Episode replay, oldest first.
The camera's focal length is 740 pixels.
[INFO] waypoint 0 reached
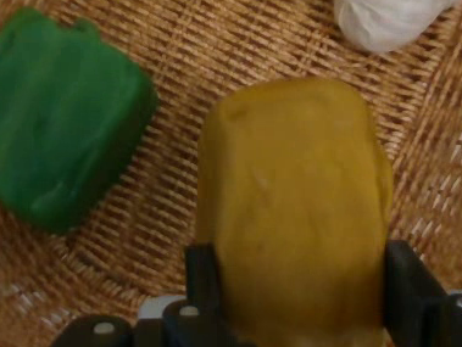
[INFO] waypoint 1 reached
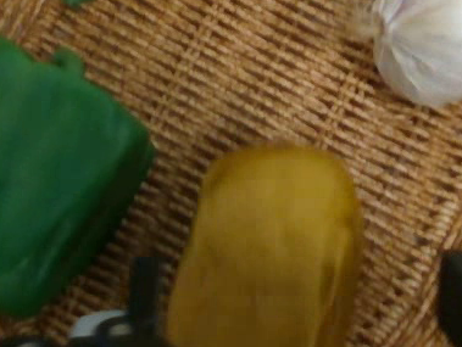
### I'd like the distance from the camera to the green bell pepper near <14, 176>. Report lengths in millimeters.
211 millimeters.

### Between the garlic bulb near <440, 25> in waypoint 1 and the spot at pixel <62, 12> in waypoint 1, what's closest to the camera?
The garlic bulb near <440, 25> in waypoint 1.

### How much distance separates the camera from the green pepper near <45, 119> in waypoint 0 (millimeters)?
274 millimeters.

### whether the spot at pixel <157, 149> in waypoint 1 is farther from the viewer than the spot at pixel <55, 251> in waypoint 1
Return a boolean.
True

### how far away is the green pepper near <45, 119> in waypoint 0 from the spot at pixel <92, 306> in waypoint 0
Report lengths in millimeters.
89 millimeters.

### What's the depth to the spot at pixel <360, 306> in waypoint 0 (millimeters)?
184 millimeters.

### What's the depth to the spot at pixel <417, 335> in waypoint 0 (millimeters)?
160 millimeters.

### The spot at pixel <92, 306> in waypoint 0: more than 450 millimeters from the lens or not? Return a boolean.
False

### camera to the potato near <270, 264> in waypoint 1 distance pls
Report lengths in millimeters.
215 millimeters.

